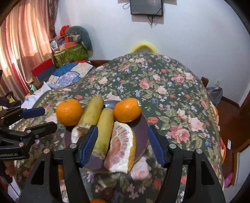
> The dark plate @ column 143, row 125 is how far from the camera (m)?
about 0.207m
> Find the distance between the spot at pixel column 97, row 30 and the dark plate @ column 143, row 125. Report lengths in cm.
about 158.0cm
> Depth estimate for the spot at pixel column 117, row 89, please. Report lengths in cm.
about 32.3cm
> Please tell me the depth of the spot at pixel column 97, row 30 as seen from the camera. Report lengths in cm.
about 116.0cm
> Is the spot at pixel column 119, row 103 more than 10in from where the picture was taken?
no
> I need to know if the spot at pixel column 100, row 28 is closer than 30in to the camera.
no
